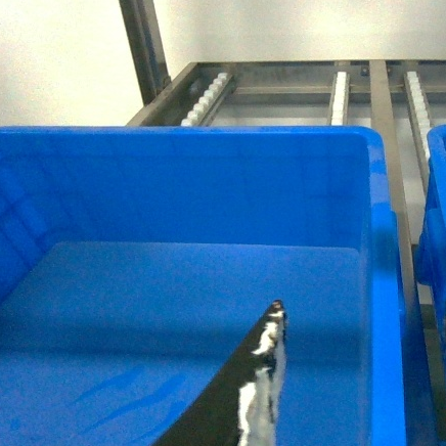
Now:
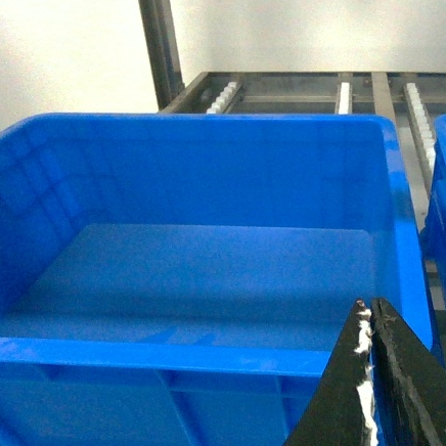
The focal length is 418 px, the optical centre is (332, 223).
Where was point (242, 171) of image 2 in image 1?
[217, 187]
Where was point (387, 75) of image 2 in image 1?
[386, 63]
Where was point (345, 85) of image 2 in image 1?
[341, 75]
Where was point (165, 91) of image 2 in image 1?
[149, 84]
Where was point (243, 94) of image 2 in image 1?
[235, 86]
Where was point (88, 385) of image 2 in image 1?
out of view
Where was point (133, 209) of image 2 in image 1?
[103, 226]
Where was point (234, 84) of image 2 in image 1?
[225, 75]
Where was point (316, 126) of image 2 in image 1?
[295, 140]
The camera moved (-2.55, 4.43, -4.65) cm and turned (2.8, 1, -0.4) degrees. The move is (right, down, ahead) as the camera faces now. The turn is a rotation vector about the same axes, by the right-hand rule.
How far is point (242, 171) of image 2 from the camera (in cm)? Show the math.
Match in image 1: (217, 187)
Lens distortion: small
Corrected for the turn = (217, 187) rotated by (-2.8, -1, 0.4) degrees = (210, 207)
Shift in y = 207 - 171 = 36 px
Pixels from centre = 207 - 223 = -16 px
Depth = (focal length * move down - pixels from centre * move ahead) / shift = (418 * 4.43 - (-16) * (-4.65)) / 36 = (1851.74 - 74.4) / 36 = 1777.34 / 36 = 49.4 cm
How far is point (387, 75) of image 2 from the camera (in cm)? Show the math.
Match in image 1: (386, 63)
Lens distortion: small
Corrected for the turn = (386, 63) rotated by (-2.8, -1, 0.4) degrees = (379, 87)
Shift in y = 87 - 75 = 12 px
Pixels from centre = 87 - 223 = -136 px
Depth = (focal length * move down - pixels from centre * move ahead) / shift = (418 * 4.43 - (-136) * (-4.65)) / 12 = (1851.74 - 632.4) / 12 = 1219.34 / 12 = 101.6 cm
